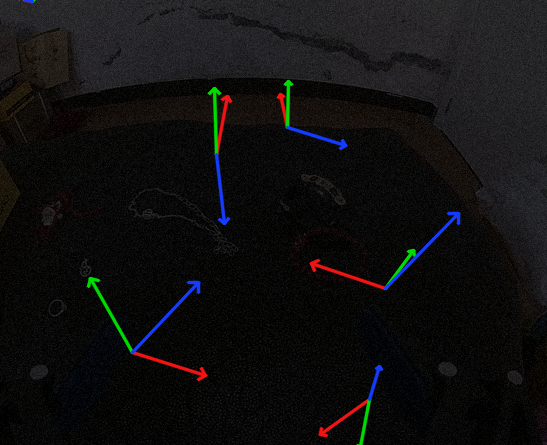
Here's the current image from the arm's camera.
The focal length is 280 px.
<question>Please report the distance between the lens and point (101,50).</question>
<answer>Measured from the camera, point (101,50) is 113.6 cm away.</answer>
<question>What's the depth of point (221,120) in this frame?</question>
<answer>Along the camera's viewing axis, point (221,120) is 128.3 cm out.</answer>
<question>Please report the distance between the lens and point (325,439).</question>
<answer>Seen from the camera, point (325,439) lies at a depth of 16.5 cm.</answer>
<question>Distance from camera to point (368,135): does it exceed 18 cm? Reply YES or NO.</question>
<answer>YES</answer>
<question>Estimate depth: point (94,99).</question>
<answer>The z-distance from the camera to point (94,99) is 135.0 cm.</answer>
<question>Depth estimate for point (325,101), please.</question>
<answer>The z-distance from the camera to point (325,101) is 150.5 cm.</answer>
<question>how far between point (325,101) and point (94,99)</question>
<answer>distance from point (325,101) to point (94,99) is roughly 139.6 cm</answer>
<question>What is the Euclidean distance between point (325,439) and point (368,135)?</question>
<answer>The actual distance between point (325,439) and point (368,135) is close to 43.8 cm.</answer>
